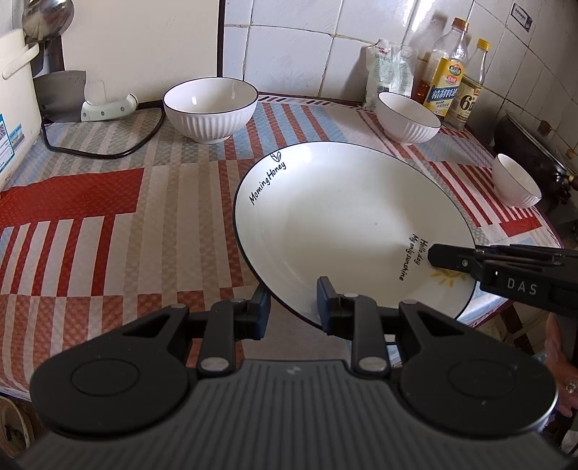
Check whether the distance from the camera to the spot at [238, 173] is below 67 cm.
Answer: Yes.
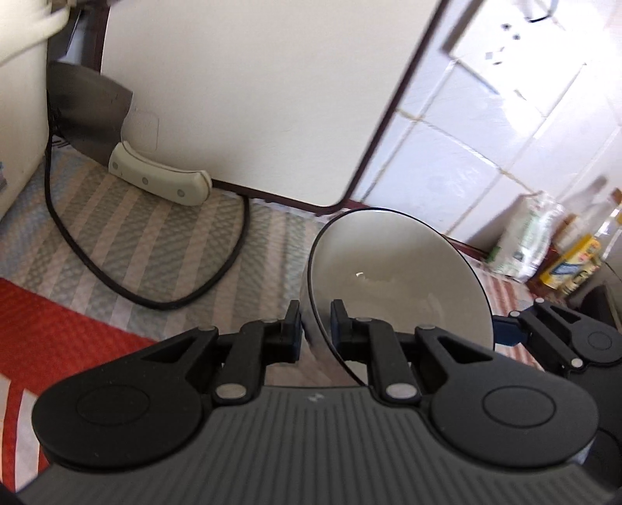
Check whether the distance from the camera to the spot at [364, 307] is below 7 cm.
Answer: No.
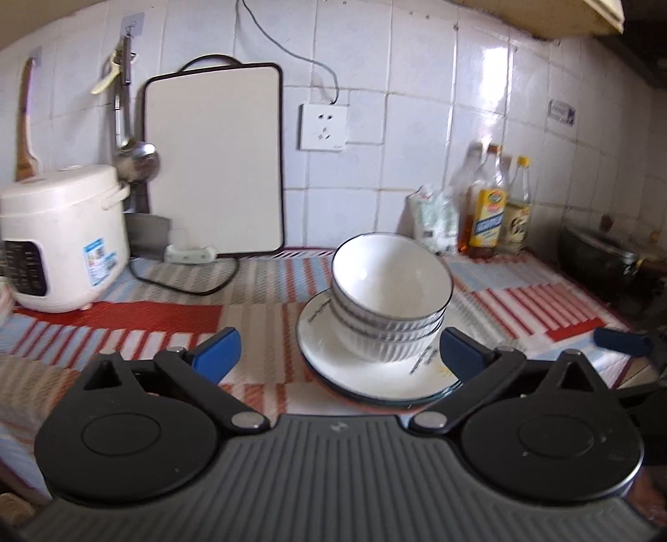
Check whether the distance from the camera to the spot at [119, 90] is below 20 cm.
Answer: No.
